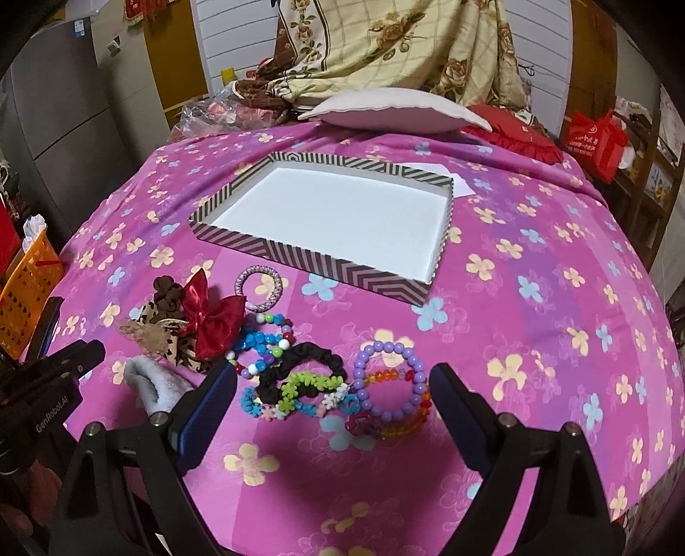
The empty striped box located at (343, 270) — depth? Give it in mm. Approximately 257 millimetres.
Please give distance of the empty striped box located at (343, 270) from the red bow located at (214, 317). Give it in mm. Approximately 130 millimetres.
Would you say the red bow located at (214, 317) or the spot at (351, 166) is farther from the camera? The spot at (351, 166).
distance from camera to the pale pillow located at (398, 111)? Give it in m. Approximately 0.450 metres.
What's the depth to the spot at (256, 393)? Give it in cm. Approximately 20.7 centimetres.
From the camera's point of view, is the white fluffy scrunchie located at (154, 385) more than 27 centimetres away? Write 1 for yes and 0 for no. 0
